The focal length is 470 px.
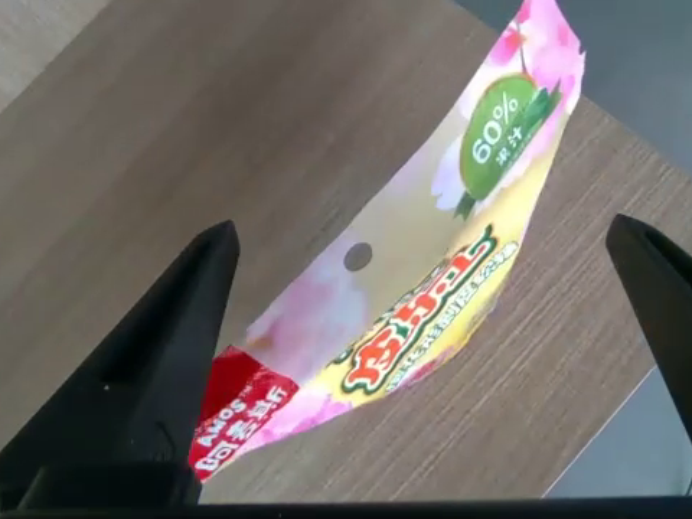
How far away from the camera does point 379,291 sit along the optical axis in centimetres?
12.2

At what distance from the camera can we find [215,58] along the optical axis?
0.359 metres

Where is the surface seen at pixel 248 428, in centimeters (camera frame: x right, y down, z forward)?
(-2.5, 4.4, 12.3)

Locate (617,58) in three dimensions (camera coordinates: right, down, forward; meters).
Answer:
(0.765, -0.567, 1.254)

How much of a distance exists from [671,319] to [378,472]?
9.57 inches

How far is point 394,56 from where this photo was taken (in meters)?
0.340

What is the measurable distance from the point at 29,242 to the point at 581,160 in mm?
396

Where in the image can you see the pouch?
[414, 325]

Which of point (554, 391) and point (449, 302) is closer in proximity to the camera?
point (449, 302)

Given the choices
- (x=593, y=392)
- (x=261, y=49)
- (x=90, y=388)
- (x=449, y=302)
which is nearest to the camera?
(x=90, y=388)

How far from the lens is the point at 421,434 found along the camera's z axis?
11.60 inches

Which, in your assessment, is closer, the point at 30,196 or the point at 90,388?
the point at 90,388

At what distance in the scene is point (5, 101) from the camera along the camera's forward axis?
0.370 metres

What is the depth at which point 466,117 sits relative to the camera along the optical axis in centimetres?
11.4

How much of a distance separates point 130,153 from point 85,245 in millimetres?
74

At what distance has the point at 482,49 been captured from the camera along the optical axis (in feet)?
1.086

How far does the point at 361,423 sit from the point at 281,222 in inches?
5.69

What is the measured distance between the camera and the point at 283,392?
0.121 metres
